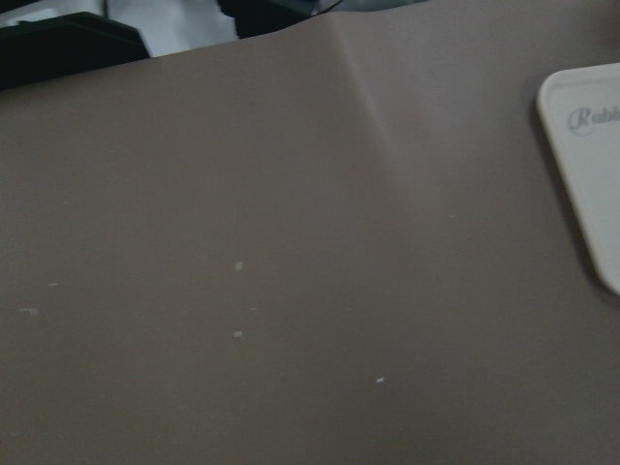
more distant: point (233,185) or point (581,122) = point (581,122)
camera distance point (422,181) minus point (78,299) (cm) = 6.0
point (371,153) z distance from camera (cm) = 39.1
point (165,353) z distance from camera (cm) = 33.2
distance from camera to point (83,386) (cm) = 32.0
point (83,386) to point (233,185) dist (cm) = 18.4
